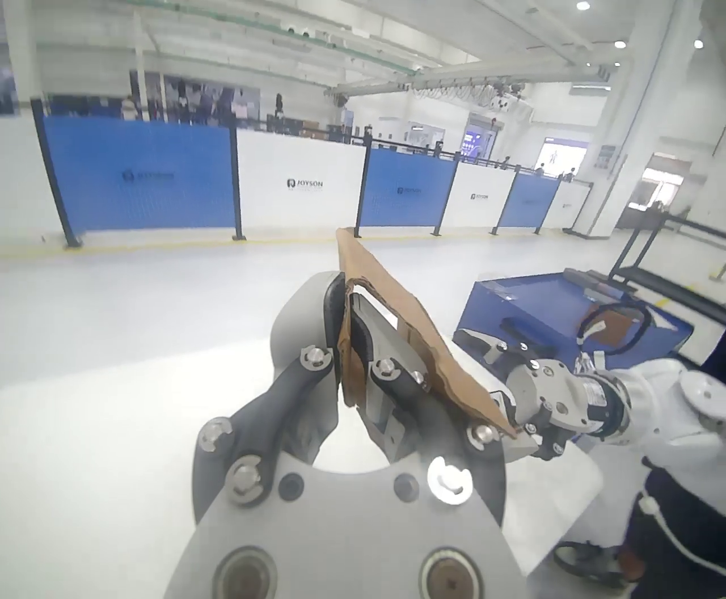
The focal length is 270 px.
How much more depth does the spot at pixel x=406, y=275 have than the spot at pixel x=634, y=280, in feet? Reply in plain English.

It's 5.1 feet farther away.

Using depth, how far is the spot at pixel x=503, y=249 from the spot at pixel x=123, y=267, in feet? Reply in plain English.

15.1 feet or so.

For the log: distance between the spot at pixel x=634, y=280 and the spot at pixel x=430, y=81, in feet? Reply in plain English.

I'd say 19.2 feet.

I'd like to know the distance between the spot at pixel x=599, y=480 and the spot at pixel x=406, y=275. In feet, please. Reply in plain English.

That's roughly 8.0 feet.

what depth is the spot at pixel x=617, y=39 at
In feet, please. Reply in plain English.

Roughly 12.7 feet.

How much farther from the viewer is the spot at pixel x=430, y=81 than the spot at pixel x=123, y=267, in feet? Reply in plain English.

About 9.9 feet further away.

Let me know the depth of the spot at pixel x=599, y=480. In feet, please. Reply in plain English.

Estimated at 1.5 feet.

